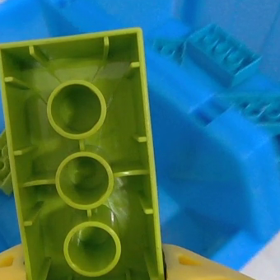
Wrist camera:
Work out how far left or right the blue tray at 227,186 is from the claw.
Right: 3 inches
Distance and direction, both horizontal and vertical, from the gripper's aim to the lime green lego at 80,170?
Left: 0 inches; up: 1 inch
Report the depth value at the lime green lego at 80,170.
3 inches
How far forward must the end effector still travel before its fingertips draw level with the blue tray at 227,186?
3 inches
